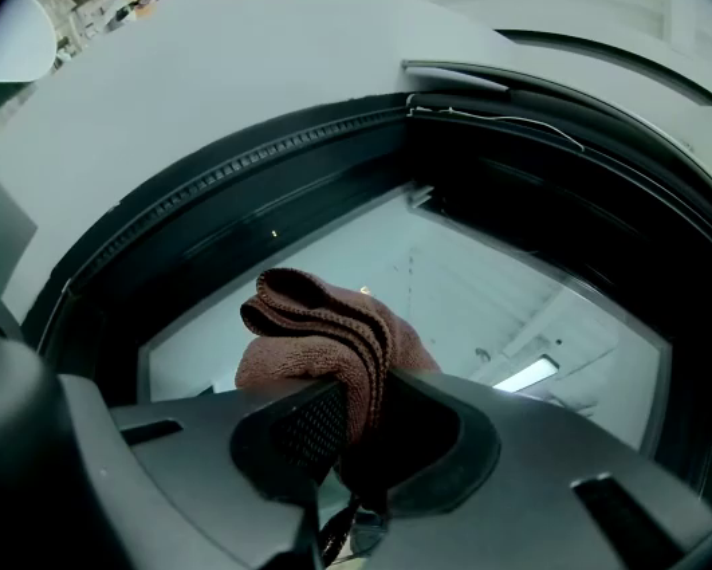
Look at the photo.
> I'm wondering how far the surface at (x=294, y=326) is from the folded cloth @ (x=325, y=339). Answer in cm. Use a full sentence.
The distance from the folded cloth @ (x=325, y=339) to the surface at (x=294, y=326) is 1.9 cm.
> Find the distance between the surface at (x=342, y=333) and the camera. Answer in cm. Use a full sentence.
Looking through the camera, the surface at (x=342, y=333) is about 9.9 cm away.
